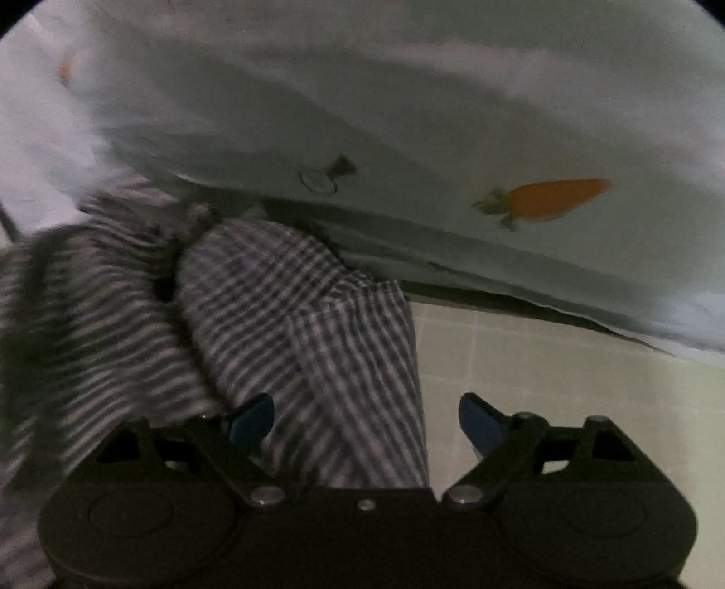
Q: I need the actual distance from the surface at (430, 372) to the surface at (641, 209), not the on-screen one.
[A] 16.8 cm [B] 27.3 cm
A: [A] 16.8 cm
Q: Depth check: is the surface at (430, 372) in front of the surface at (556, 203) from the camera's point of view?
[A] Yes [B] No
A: [B] No
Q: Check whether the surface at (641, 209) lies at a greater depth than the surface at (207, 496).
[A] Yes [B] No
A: [A] Yes
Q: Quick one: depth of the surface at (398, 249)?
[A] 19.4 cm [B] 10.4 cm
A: [A] 19.4 cm
